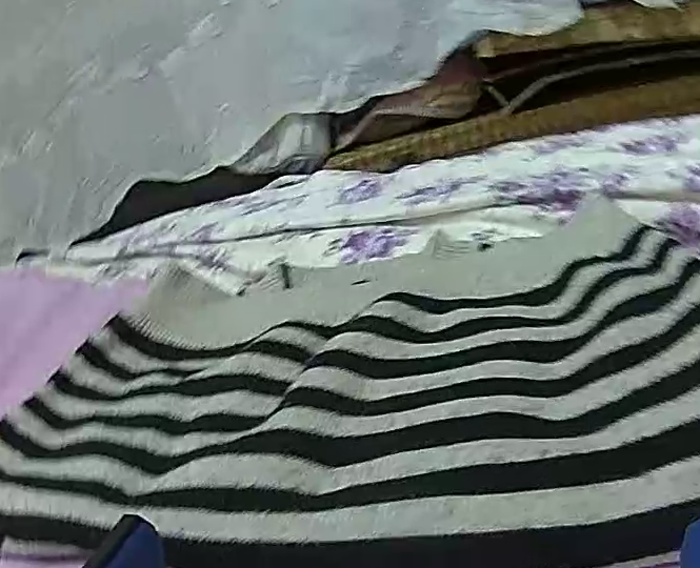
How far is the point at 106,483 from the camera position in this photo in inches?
10.84

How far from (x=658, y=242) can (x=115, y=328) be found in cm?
34.8

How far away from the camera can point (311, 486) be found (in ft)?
0.780

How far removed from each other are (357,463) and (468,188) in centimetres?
26.7

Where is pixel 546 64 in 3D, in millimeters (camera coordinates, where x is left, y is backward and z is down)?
(-199, -627, -232)

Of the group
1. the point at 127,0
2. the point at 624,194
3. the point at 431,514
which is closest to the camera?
the point at 431,514

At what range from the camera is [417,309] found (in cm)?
33.4

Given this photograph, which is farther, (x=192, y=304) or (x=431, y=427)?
(x=192, y=304)

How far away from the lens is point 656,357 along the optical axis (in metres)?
0.231

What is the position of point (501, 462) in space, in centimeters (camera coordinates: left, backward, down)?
(-5.2, -21.2, 6.1)

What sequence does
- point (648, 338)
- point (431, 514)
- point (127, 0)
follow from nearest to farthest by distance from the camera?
point (431, 514) < point (648, 338) < point (127, 0)

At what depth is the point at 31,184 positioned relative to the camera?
2.701ft

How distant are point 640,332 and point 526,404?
0.058 m

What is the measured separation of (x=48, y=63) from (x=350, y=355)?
67.9cm

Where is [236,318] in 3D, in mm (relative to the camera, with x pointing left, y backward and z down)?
(76, -430, 22)

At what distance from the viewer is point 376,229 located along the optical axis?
0.477m

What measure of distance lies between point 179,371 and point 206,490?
0.474ft

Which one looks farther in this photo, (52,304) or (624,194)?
(52,304)

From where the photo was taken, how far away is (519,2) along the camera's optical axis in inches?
22.48

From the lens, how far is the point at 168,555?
226 mm

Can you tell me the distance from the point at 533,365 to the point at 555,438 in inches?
2.14

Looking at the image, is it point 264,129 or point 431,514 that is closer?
point 431,514

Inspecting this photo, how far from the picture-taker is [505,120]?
645mm
